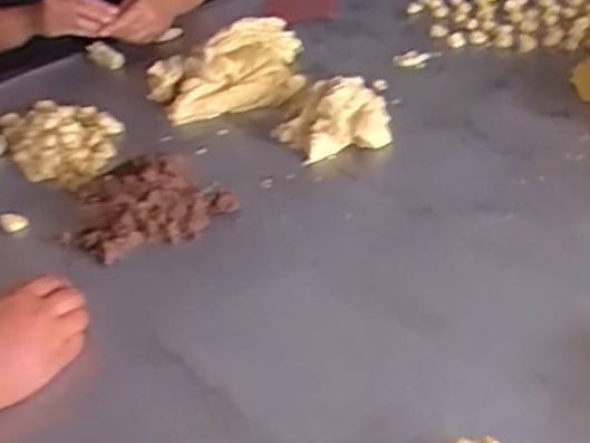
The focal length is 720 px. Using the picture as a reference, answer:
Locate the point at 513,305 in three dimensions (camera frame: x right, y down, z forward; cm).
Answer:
(19.2, 7.4, 61.5)

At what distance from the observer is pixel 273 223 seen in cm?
81.2

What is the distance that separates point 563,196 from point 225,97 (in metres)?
0.502

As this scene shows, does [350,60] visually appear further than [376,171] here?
Yes

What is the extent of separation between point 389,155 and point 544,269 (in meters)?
0.289

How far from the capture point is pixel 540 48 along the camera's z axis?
1065mm

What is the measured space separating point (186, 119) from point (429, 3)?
504 millimetres

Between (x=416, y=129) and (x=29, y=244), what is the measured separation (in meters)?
0.487

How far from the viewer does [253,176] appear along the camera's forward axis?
896mm

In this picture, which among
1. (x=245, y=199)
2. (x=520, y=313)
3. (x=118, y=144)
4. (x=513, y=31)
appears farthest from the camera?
(x=513, y=31)

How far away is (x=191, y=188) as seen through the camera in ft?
2.652

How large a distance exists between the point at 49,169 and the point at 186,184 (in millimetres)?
240

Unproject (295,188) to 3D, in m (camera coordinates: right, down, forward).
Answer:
(0.000, -0.041, 0.878)

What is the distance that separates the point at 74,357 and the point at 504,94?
2.199ft

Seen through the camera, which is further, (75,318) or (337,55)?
(337,55)

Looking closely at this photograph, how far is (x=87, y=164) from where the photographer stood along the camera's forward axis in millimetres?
949

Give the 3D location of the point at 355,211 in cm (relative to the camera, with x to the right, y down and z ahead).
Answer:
(6.8, -1.1, 80.7)

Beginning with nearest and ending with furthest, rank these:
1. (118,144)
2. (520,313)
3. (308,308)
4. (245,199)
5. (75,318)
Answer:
(520,313) → (75,318) → (308,308) → (245,199) → (118,144)

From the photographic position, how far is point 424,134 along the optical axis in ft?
3.022

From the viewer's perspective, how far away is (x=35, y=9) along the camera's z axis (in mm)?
1145

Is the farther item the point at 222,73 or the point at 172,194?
the point at 222,73

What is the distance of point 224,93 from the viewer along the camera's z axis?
3.390 ft

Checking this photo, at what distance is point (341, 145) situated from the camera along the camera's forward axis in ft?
2.965
